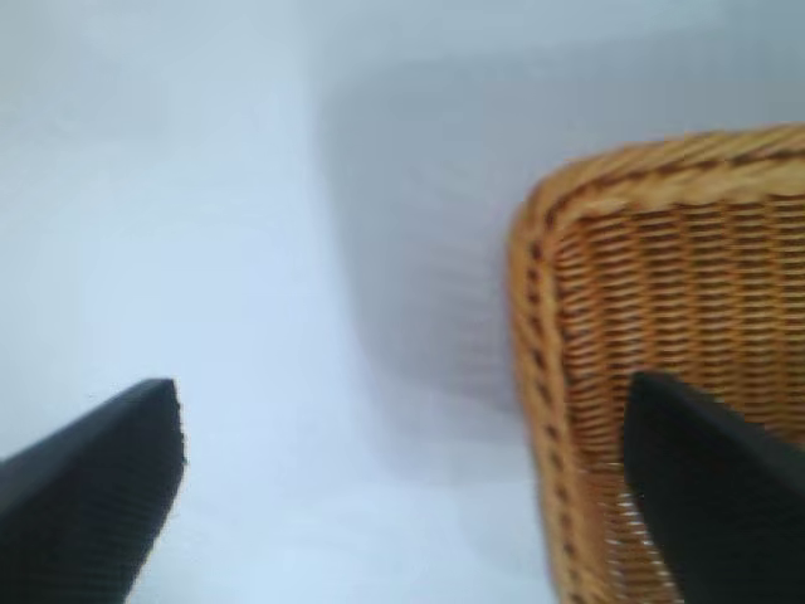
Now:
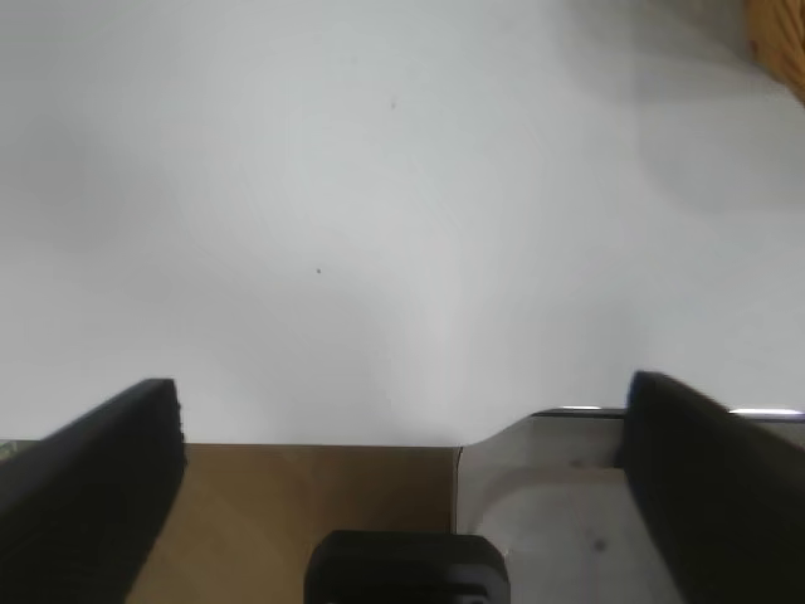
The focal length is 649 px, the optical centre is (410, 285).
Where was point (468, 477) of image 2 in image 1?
out of view
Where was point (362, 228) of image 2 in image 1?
out of view
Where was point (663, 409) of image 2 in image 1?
on the gripper
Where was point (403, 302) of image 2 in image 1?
out of view
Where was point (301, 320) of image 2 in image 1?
out of view
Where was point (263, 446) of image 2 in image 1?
out of view
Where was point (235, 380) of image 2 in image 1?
out of view
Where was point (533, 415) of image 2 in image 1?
out of view
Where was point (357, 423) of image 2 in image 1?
out of view
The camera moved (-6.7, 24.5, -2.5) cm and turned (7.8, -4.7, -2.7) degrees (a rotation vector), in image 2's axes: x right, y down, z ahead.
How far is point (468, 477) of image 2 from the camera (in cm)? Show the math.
Same point in image 1: out of view, so can't triangulate
Depth by eye: about 34.7 cm
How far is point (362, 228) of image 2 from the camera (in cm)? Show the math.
Same point in image 1: out of view, so can't triangulate
Depth by eye: about 33.6 cm
